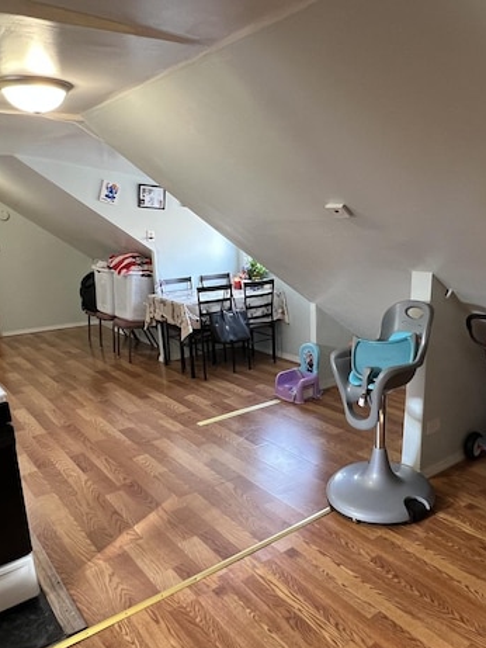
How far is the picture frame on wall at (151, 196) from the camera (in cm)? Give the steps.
Endpoints: (137, 196), (166, 196)
Real size: about 30.7 cm
Size in pixels = 166 - 137 = 29 px
Focal length: about 510 px
Distance = focal length * real size / size in pixels = 510 * 30.7 / 29 = 539.9 cm
